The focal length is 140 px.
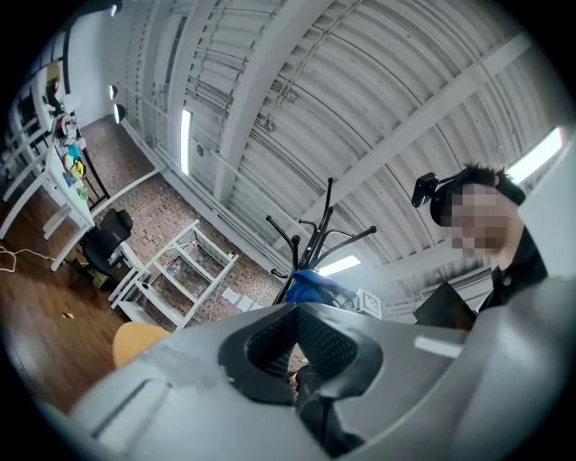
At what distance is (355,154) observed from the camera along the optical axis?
55.32 inches

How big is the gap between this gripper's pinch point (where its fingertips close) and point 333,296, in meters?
0.211

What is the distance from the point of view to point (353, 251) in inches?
94.76

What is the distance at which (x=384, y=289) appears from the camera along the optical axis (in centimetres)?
265.6

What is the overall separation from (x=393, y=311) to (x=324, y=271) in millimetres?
2318

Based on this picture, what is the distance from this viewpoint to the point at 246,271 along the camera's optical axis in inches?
112.76

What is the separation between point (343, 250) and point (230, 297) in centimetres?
242.3

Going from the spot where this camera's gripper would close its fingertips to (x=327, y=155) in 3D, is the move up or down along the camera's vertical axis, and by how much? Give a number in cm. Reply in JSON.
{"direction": "up", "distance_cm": 108.0}

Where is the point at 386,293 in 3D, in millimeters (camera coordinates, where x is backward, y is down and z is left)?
(-2705, 1363, -2189)

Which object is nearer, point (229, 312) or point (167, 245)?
point (167, 245)

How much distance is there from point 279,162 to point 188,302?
2.923 meters

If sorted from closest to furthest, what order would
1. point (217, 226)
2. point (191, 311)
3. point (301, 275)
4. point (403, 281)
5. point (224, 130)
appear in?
1. point (301, 275)
2. point (191, 311)
3. point (224, 130)
4. point (403, 281)
5. point (217, 226)

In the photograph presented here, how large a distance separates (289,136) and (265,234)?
2.204 m

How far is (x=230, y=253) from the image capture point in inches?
90.44

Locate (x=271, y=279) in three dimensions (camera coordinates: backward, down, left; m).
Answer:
(-3.099, 1.044, 0.536)

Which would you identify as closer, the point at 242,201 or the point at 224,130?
the point at 224,130

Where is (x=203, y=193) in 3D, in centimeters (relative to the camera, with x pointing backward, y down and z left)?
(-262.4, -94.9, 201.0)

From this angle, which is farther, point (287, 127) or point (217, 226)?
point (217, 226)

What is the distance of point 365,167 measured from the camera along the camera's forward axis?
1.247m

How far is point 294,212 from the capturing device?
239.7cm

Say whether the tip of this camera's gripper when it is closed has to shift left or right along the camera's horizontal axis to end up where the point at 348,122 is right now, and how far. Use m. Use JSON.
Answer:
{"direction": "right", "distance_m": 0.606}

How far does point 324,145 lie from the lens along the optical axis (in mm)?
1488

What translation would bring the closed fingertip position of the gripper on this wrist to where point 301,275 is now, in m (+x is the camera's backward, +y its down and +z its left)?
(-0.202, 0.040, -0.011)

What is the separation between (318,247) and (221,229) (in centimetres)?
303.5

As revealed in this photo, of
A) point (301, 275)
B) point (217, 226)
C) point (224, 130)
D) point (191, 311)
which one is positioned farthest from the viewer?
point (217, 226)

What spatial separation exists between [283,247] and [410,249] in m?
2.527

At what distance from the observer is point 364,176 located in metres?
1.296
